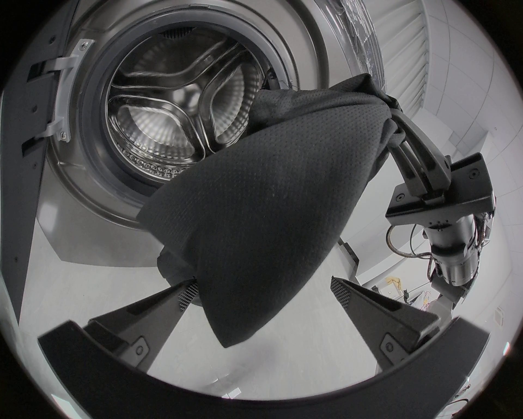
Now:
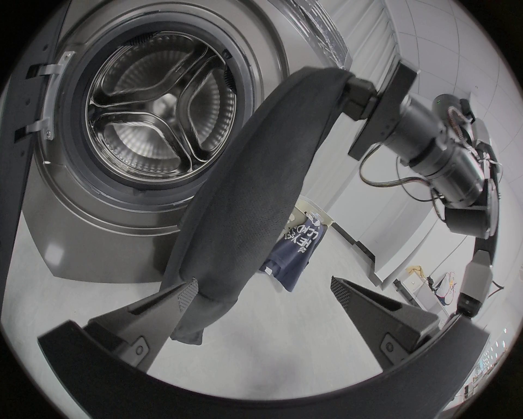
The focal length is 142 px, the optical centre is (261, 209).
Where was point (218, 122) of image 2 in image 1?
[237, 116]
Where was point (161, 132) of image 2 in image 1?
[178, 121]
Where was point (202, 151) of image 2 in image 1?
[217, 144]
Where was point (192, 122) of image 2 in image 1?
[212, 115]
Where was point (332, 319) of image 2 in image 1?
[310, 312]
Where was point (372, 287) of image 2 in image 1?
hidden
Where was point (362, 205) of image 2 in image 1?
[357, 210]
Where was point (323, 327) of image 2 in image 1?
[301, 318]
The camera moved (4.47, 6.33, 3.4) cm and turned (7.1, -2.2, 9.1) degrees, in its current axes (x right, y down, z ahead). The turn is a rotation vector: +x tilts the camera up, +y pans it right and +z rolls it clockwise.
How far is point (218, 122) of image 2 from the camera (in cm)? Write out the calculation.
Same point in image 1: (237, 116)
Lens distortion: too large to triangulate
Depth: about 46.8 cm
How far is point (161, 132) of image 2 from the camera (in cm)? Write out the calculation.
Same point in image 1: (178, 121)
Lens distortion: too large to triangulate
Depth: about 36.4 cm
